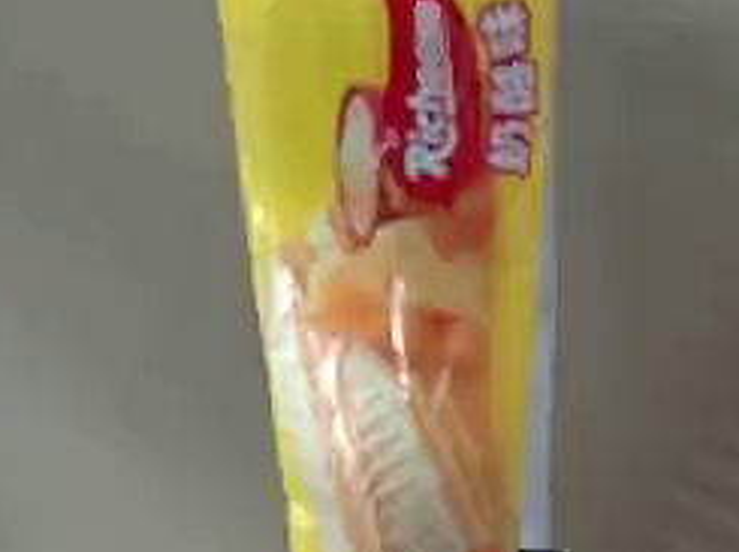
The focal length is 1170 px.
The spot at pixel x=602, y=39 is 0.0 centimeters above the table.
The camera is 41.6 centimeters above the table.
